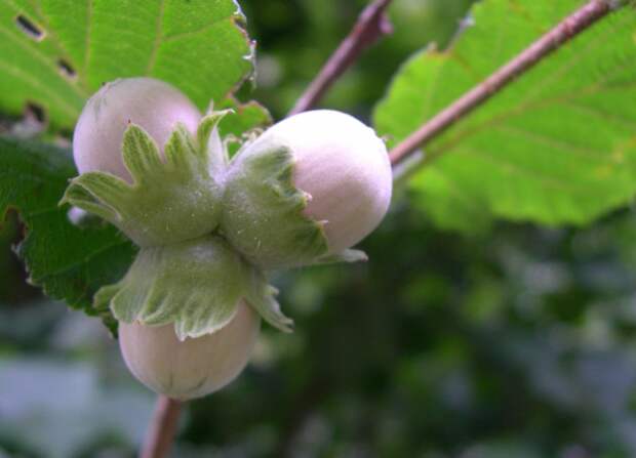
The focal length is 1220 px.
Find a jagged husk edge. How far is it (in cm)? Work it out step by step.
Pixel: (191, 289)
Edge pixels: (101, 289), (275, 291)
Span in pixels = √((275 − 101)² + (291 − 289)²) = 174 px
Actual span ≈ 2.0 cm
Distance from the camera = focal length × actual span / span in pixels = 1220 × 2.0 / 174 = 14.0 cm
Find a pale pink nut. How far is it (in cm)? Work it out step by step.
Pixel: (338, 172)
Edge pixels: (307, 112), (369, 233)
Span in pixels = √((369 − 307)² + (233 − 112)²) = 136 px
Actual span ≈ 1.5 cm
Distance from the camera = focal length × actual span / span in pixels = 1220 × 1.5 / 136 = 13.5 cm
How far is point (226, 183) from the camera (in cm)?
14.4
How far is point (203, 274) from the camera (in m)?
0.143
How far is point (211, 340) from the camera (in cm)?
14.5
